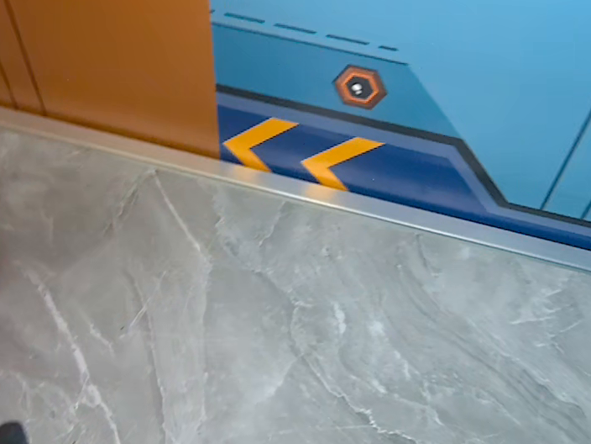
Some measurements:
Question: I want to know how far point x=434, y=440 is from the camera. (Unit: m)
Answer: 0.438 meters

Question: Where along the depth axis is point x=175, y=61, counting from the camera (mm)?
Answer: 518 millimeters

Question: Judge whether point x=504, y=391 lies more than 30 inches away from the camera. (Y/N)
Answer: N

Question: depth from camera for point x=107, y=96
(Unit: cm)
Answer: 58.0 centimeters

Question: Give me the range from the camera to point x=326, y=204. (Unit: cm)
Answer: 55.2 centimeters

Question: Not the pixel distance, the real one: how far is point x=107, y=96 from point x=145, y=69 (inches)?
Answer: 2.7 inches

